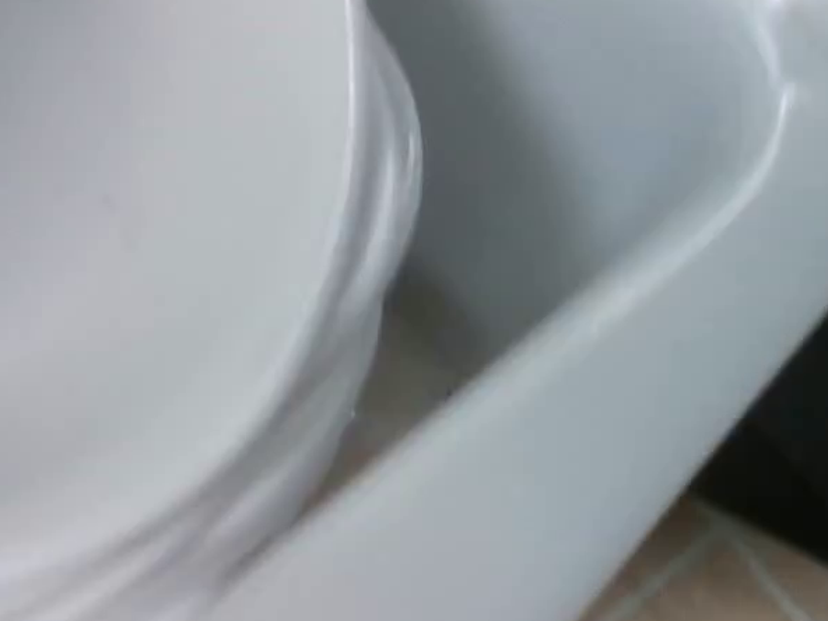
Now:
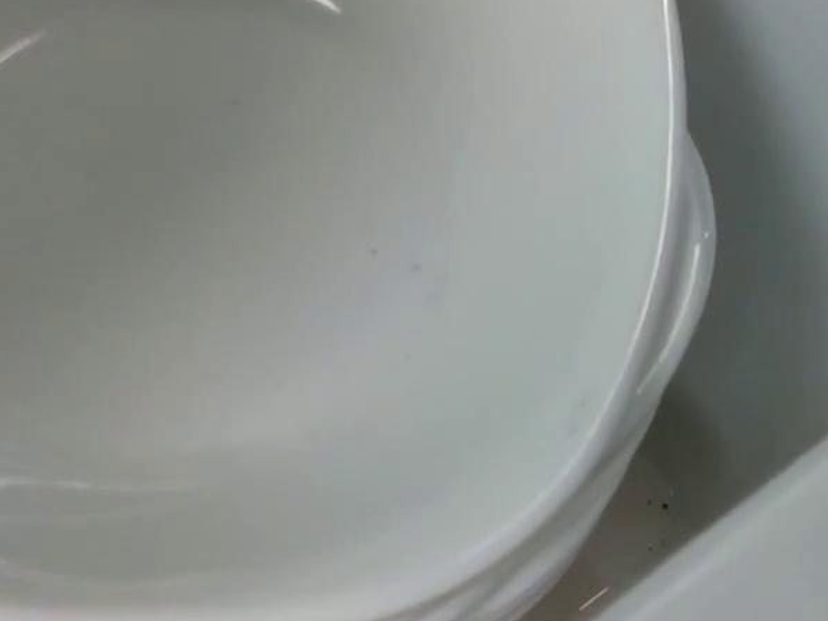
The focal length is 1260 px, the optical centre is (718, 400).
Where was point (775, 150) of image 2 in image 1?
[499, 51]
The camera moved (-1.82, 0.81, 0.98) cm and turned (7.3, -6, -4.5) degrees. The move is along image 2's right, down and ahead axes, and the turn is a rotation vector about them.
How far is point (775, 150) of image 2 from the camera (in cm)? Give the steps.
Match in image 1: (499, 51)
Lens distortion: small
Corrected for the turn = (499, 51) rotated by (-7.3, 6, 4.5) degrees = (658, 211)
Shift in x = 658 − 775 = -117 px
Pixels from centre = 658 − 718 = -60 px
Depth = (focal length × move right − pixels from centre × move ahead) / shift = (1260 × (-1.82) − (-60) × 0.98) / (-117) = (-2293.2 − (-58.8)) / (-117) = -2234.4 / (-117) = 19.1 cm
